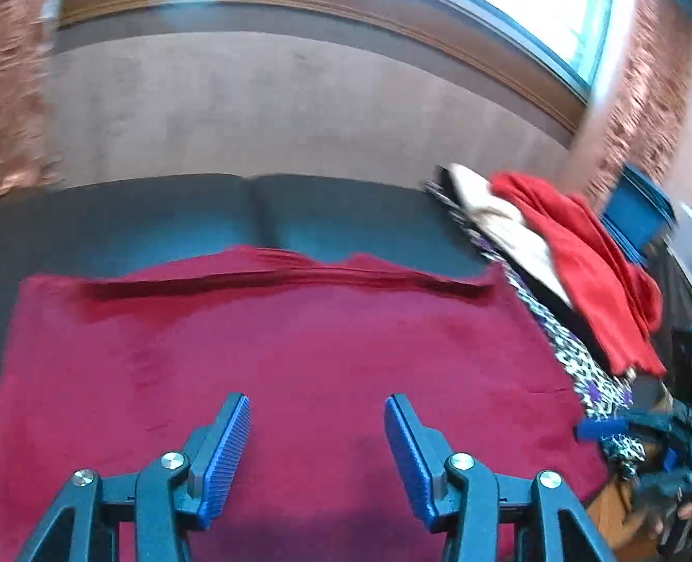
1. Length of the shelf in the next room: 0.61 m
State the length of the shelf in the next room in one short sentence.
The shelf in the next room is 0.61 m long.
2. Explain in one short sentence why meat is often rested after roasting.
Resting helps the meat hold on to its juices when it is cut.
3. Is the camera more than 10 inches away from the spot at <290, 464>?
nope
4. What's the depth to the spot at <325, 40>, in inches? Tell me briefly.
It's roughly 18.9 inches from the lens.
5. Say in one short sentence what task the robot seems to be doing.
The robot seems to be handling or folding cloth.
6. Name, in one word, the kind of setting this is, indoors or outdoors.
Indoors
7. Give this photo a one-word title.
Laundry
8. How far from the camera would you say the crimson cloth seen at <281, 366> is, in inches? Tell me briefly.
Roughly 7.0 inches.
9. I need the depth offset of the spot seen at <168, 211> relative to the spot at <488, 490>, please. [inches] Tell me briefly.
Approximately 10.2 inches.
